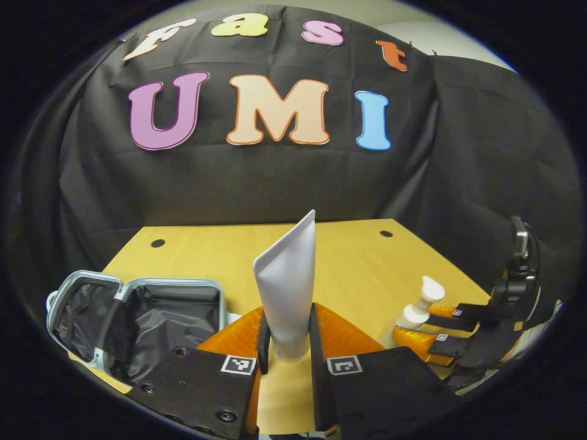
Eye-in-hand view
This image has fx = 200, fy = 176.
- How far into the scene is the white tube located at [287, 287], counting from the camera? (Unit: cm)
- 9.0cm
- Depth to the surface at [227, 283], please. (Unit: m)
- 0.433m
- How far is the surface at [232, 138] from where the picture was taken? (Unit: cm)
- 56.2cm
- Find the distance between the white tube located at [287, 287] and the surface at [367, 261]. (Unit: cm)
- 50.5cm
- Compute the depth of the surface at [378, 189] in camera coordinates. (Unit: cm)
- 77.8cm
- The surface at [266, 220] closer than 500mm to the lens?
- no
